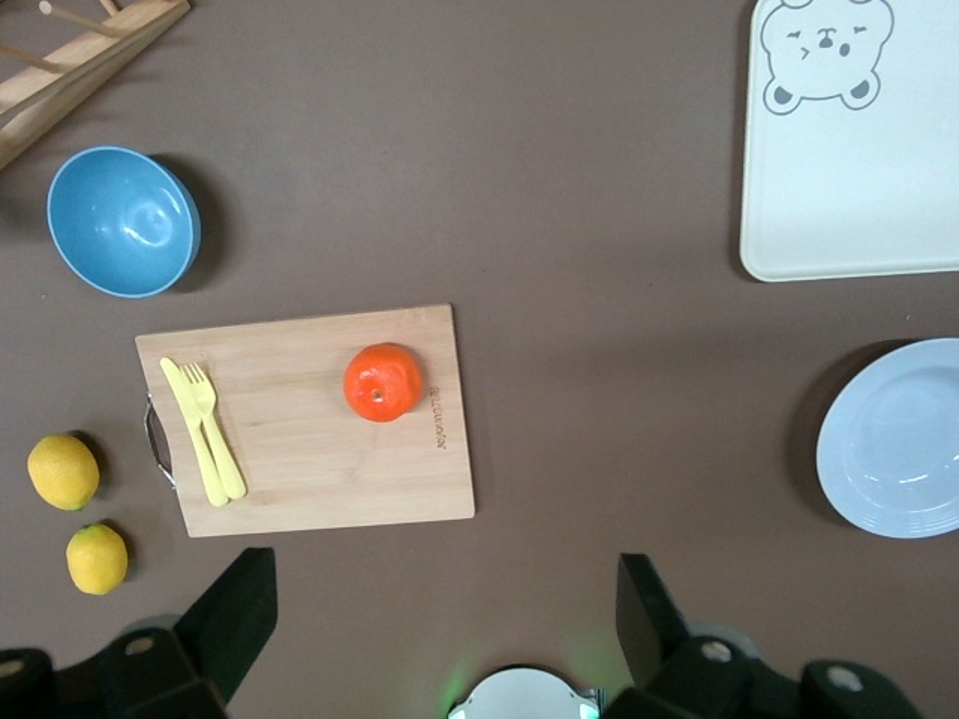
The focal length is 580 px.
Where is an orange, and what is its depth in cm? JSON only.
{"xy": [381, 378], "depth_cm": 54.3}
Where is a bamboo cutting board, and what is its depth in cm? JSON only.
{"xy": [321, 468], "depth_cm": 63.4}
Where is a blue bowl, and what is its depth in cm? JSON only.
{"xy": [122, 217], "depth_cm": 56.3}
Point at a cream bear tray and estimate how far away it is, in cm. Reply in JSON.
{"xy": [850, 165], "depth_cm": 54.4}
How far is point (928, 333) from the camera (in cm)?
59.0
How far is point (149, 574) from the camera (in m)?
0.689
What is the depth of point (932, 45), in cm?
51.6
